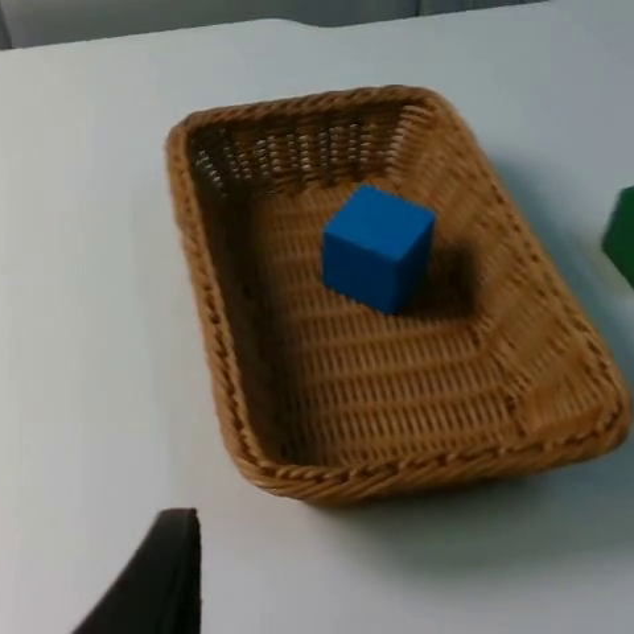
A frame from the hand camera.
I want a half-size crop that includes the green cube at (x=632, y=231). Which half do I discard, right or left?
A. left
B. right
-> A.
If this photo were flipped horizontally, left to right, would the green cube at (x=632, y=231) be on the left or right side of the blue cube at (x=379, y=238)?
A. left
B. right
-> A.
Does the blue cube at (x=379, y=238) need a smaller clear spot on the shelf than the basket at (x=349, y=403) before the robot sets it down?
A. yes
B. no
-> A.
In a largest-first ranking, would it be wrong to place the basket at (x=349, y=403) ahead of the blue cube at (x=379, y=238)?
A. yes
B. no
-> B.
